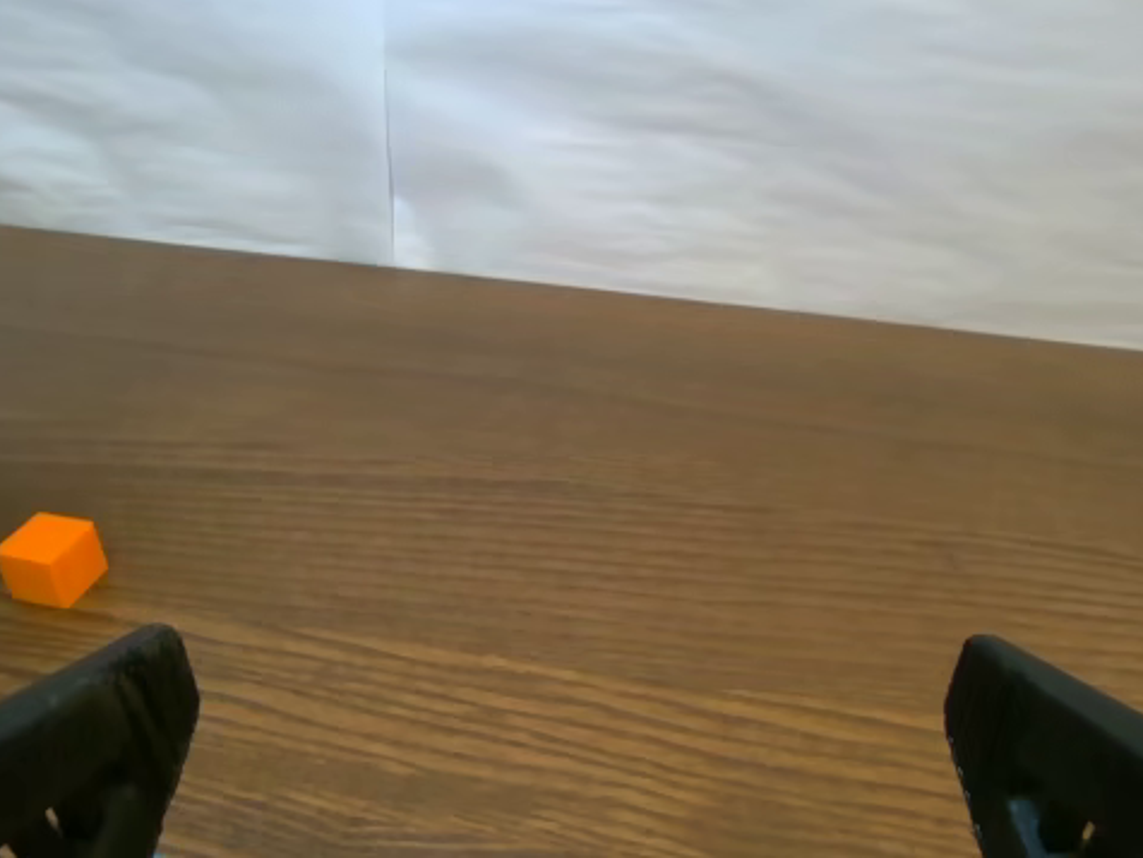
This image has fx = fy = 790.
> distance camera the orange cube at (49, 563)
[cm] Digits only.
31
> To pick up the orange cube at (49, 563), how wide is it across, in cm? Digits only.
4
